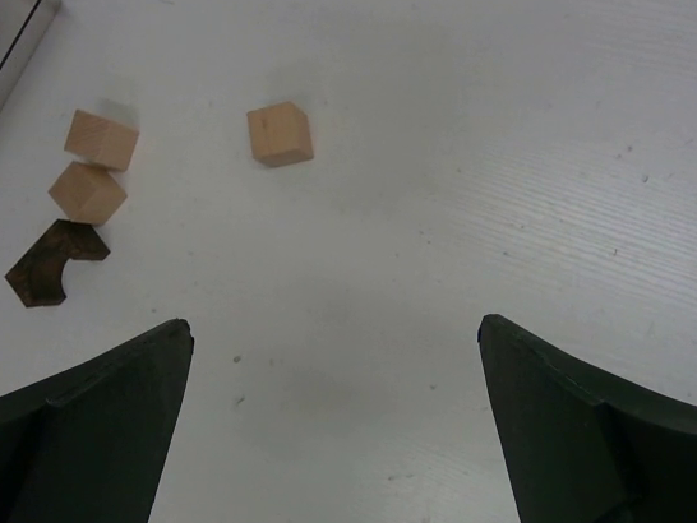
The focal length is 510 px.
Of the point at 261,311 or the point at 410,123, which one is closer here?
the point at 410,123

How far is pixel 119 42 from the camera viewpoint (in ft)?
1.180

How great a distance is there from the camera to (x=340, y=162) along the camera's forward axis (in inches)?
12.61

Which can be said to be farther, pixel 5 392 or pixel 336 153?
pixel 5 392

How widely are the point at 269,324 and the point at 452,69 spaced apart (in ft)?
0.644

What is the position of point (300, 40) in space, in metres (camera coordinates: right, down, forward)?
(-0.031, -0.144, 0.327)

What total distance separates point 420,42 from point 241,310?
0.671ft

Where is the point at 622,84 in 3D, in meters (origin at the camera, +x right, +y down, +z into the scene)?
(0.155, -0.100, 0.282)

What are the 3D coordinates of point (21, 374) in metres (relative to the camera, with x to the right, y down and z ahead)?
(-0.245, 0.085, 0.376)

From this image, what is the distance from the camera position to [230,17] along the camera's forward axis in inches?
13.36

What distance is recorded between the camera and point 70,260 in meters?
0.367

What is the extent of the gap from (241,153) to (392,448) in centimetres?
21.3

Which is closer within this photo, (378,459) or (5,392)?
(378,459)

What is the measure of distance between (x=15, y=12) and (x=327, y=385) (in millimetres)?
365

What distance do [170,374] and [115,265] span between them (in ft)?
0.841

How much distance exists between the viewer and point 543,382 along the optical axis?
98 mm

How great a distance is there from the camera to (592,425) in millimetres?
78

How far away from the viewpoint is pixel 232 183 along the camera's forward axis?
337mm

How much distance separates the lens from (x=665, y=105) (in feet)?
0.908

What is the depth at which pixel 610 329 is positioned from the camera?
28.2 cm

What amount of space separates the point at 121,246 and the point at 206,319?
0.083m
